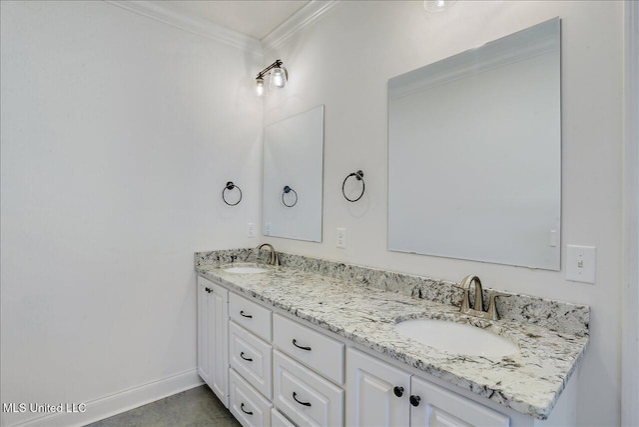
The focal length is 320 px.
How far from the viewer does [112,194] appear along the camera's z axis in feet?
6.58

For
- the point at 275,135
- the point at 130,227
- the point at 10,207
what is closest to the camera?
the point at 10,207

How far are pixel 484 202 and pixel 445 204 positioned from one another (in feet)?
0.58

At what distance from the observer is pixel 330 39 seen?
2.07 metres

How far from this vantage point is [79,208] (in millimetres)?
1895

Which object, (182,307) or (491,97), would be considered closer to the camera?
(491,97)

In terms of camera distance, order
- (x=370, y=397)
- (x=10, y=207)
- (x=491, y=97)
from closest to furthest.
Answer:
(x=370, y=397), (x=491, y=97), (x=10, y=207)

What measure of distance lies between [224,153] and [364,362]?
1.92 m

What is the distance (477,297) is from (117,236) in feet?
6.79

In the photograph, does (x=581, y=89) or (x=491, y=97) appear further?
(x=491, y=97)

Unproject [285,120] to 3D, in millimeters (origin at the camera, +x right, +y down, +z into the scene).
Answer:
(-264, -711, 2449)

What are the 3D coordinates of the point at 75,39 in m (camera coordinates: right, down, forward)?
(-1.44, -1.02, 1.88)

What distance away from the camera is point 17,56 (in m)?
1.72

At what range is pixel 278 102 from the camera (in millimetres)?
2533

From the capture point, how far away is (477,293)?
1.30 meters

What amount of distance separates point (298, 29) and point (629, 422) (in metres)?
2.62

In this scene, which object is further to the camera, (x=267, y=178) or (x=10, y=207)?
(x=267, y=178)

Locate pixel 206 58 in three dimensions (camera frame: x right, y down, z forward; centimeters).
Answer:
(-85, -116, 239)

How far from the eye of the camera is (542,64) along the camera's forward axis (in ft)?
3.90

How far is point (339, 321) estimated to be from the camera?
122cm

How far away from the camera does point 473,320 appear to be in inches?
48.2

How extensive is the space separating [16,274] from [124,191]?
27.0 inches

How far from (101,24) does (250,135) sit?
3.76 ft
